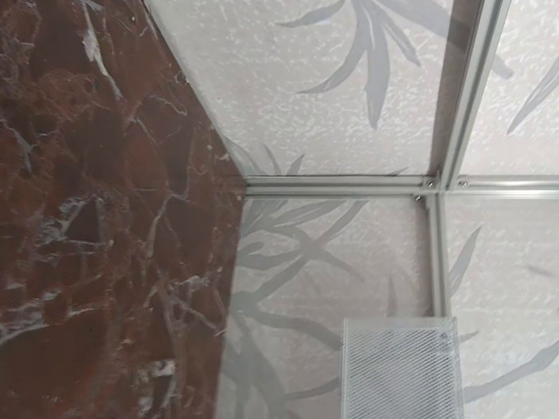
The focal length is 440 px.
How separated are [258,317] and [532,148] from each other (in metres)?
0.569

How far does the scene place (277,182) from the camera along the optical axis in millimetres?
906

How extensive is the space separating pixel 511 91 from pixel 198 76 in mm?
458

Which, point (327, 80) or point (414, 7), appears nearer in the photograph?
point (414, 7)

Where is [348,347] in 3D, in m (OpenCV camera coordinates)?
(0.114, 0.206, 0.699)

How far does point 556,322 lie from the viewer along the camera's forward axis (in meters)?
0.706

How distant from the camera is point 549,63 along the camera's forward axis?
0.555m

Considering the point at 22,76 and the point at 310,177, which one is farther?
the point at 310,177

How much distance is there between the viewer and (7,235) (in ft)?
1.146

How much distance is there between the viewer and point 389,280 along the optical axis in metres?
0.804

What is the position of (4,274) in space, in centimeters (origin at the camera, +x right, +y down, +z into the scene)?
(-18.2, 4.3, 34.8)

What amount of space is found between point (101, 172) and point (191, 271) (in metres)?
0.219

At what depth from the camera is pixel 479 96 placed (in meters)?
0.578

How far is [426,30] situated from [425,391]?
0.503 meters

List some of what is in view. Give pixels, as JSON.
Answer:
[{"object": "white mesh basket", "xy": [397, 408]}]

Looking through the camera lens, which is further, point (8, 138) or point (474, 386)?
point (474, 386)

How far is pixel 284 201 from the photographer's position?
913 mm

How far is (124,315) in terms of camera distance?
481 millimetres
